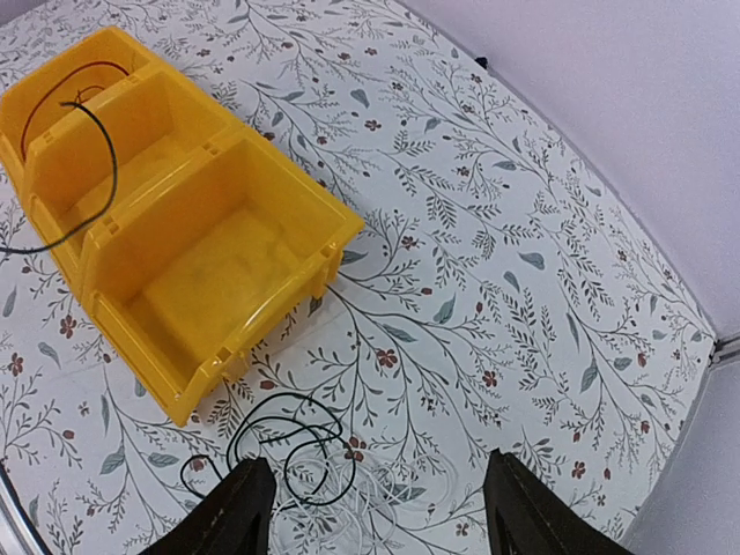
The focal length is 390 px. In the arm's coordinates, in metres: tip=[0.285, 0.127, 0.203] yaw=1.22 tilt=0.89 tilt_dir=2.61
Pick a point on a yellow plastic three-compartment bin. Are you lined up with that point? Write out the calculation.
Yellow plastic three-compartment bin: at (216, 236)
Where the gripper would land if lowered straight down: (318, 455)
Gap right in the image ≈ -0.091 m
Gap up in the image ≈ 0.168 m
Image right, in the arm's axes = (cos(yaw), sin(yaw)) = (cos(1.22), sin(1.22)) = (0.344, 0.939)
Image up, in the arm's axes = (-sin(yaw), cos(yaw)) = (-0.939, 0.344)
Move = gap right × image right + gap up × image up = -0.091 × (0.344, 0.939) + 0.168 × (-0.939, 0.344) = (-0.189, -0.028) m
Goal = tip + move = (0.285, 0.127) + (-0.189, -0.028) = (0.096, 0.099) m
Length of the move = √((-0.189)² + (-0.028)²) = 0.191 m
Lined up (within 0.02 m)? 0.191 ≥ 0.02, so no
